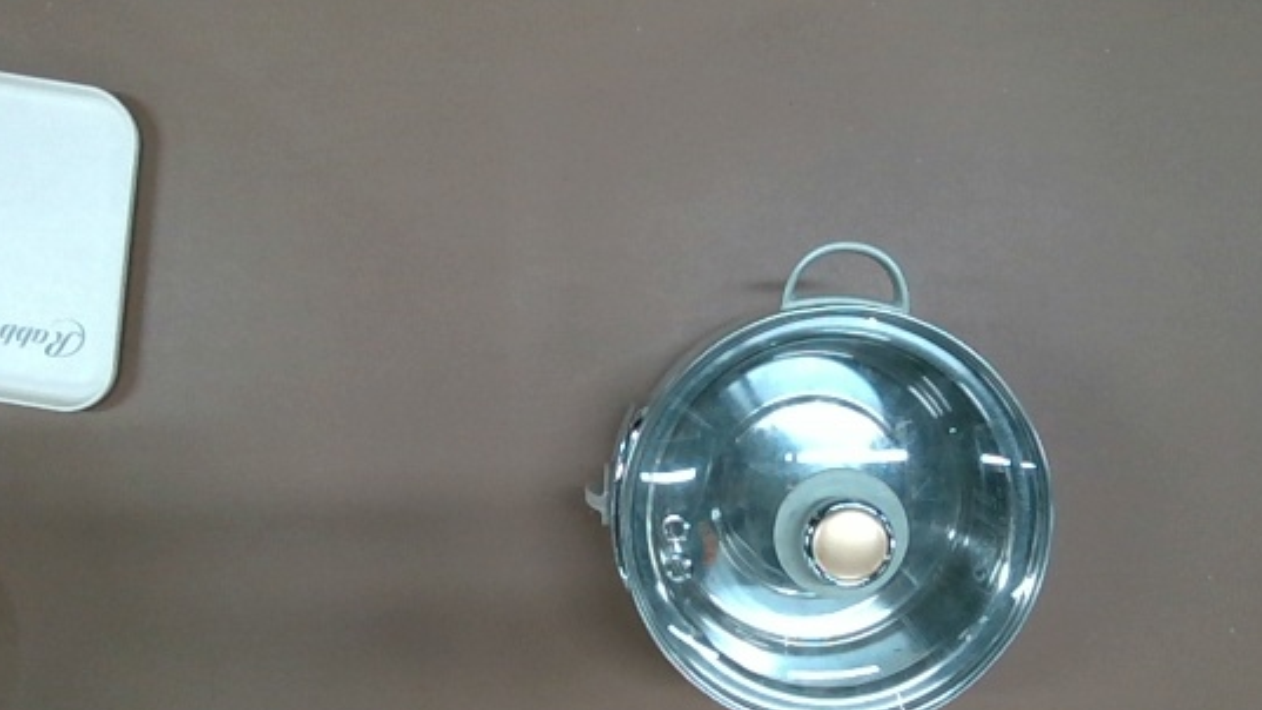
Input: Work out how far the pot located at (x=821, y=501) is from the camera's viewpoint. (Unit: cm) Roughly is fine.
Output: 47 centimetres
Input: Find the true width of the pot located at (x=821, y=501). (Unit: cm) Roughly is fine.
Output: 24 centimetres
